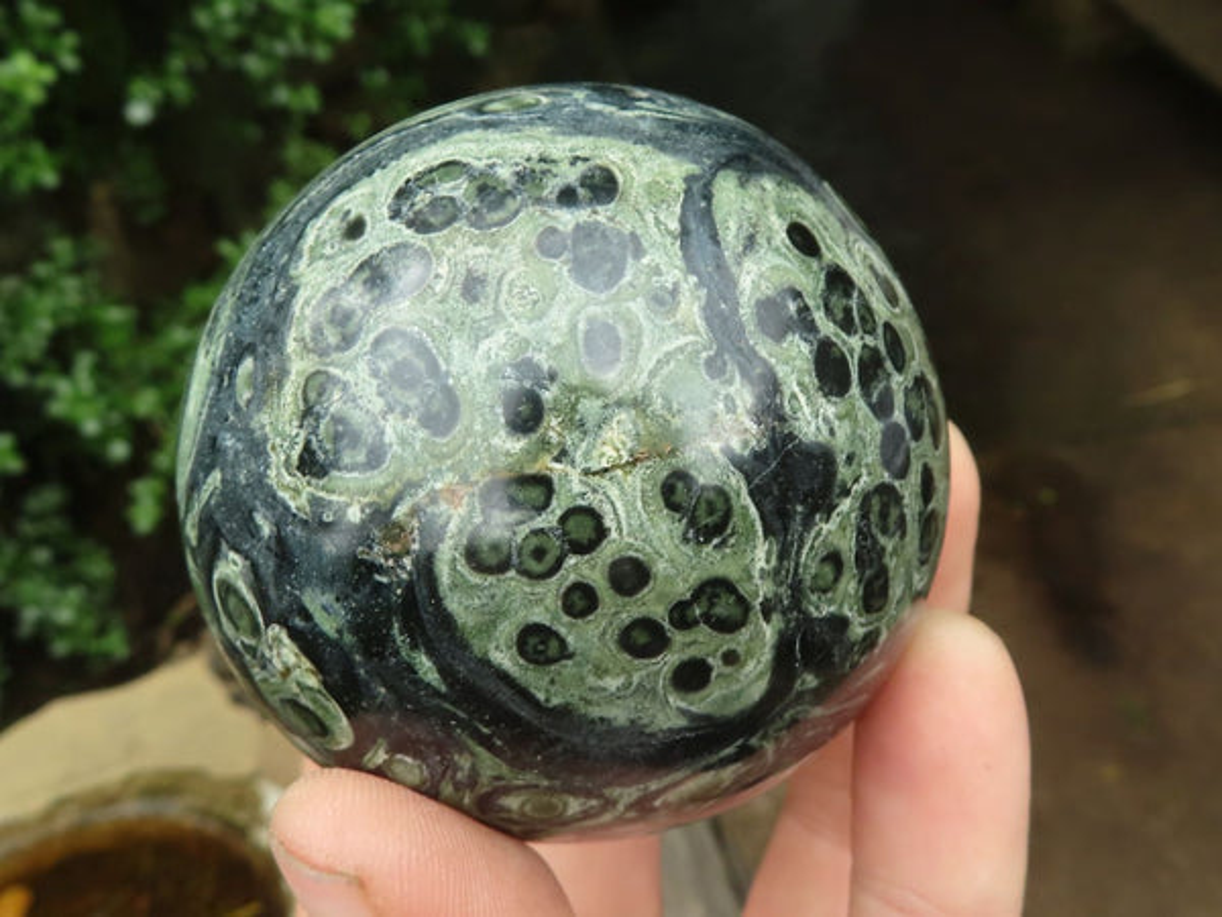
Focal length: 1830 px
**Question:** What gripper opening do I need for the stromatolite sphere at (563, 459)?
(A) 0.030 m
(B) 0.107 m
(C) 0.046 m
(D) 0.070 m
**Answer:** D

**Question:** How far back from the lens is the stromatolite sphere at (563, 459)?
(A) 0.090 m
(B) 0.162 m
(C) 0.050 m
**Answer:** B

